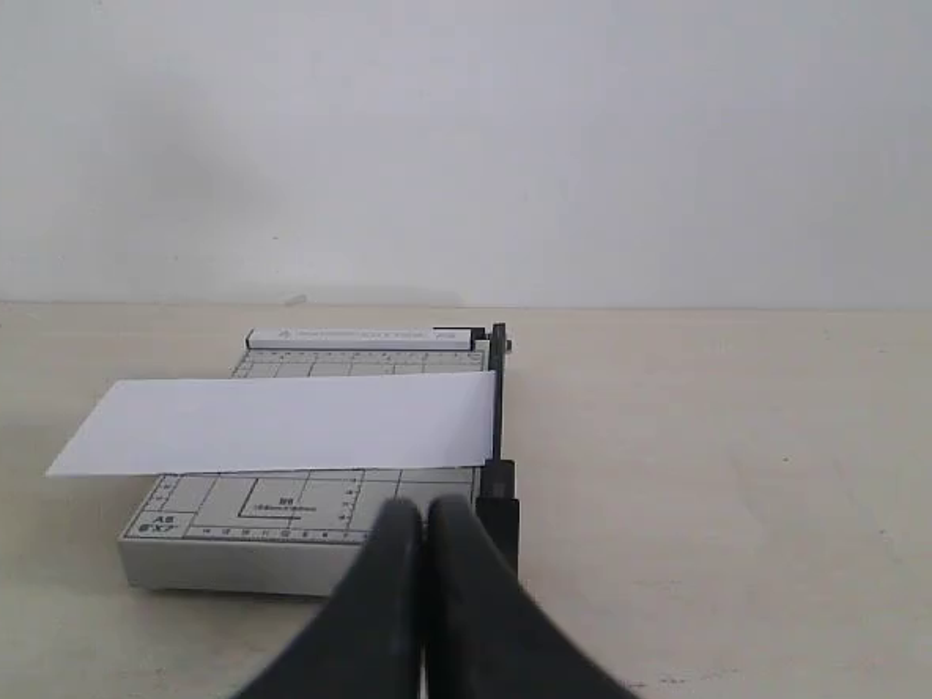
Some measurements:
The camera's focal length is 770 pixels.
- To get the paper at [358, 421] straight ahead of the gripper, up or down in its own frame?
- Shift down.
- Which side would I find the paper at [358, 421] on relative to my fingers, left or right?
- From what I can see, left.
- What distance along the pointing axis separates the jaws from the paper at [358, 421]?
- 32.3 cm forward.
